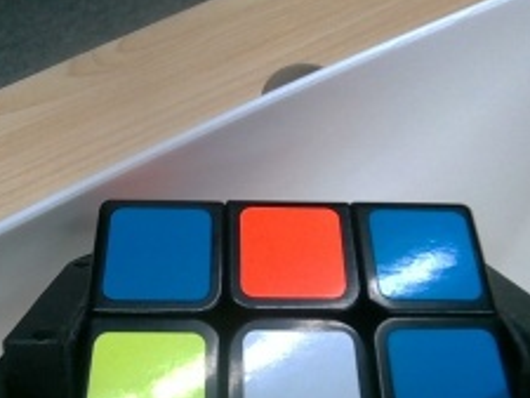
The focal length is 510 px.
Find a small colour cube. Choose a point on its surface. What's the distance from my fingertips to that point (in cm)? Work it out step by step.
Where the fingertips would meet: pixel (262, 291), depth ≈ 11.4 cm
Small colour cube: pixel (151, 377), depth ≈ 7.0 cm
Ahead = object depth - fingertip depth = 7.0 - 11.4 = -4.4 cm
Right of the fingertips ≈ -1.9 cm
Down from the fingertips ≈ 0.9 cm
Distance = sqrt(ahead^2 + right^2 + down^2) = sqrt((-4.4)^2 + (-1.9)^2 + 0.9^2) = 4.9 cm
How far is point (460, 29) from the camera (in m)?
0.104
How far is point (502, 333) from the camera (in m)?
0.074
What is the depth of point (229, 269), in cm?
7.8
